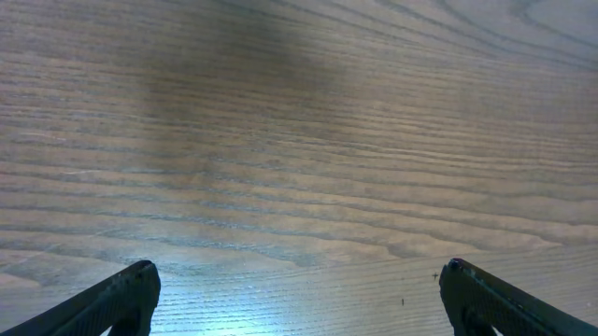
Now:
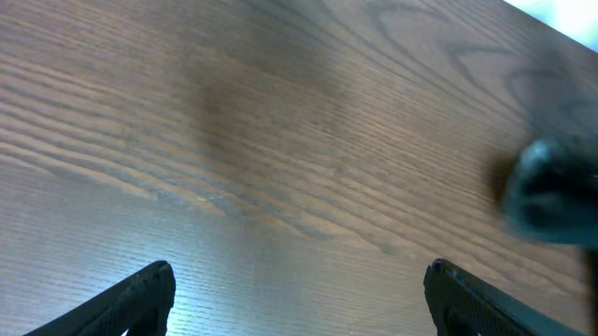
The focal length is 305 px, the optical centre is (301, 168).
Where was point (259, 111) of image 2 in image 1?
[57, 120]
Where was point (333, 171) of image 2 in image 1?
[199, 176]
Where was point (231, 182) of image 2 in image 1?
[37, 235]
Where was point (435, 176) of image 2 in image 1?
[356, 144]
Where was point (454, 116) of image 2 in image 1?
[367, 54]
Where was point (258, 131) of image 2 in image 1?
[63, 149]
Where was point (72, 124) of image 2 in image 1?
out of view
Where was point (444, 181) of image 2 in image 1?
[370, 147]
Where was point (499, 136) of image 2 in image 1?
[437, 68]
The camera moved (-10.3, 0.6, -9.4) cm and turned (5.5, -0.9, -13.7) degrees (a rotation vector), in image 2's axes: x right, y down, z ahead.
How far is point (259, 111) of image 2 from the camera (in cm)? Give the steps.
Match in image 1: (57, 120)
Lens distortion: small
Corrected for the turn = (57, 120) rotated by (-5.5, 0.9, 13.7) degrees = (83, 96)
Shift in x = 83 - 259 = -176 px
Pixels from centre = 83 - 301 = -218 px
Depth = (focal length * move right - pixels from centre * move ahead) / shift = (305 * (-10.3) - (-218) * (-9.4)) / (-176) = (-3141.5 - 2049.2) / (-176) = -5190.7 / (-176) = 29.5 cm
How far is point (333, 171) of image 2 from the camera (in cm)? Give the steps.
Match in image 1: (199, 176)
Lens distortion: small
Corrected for the turn = (199, 176) rotated by (-5.5, 0.9, 13.7) degrees = (201, 181)
Shift in x = 201 - 333 = -132 px
Pixels from centre = 201 - 301 = -100 px
Depth = (focal length * move right - pixels from centre * move ahead) / shift = (305 * (-10.3) - (-100) * (-9.4)) / (-132) = (-3141.5 - 940) / (-132) = -4081.5 / (-132) = 30.9 cm
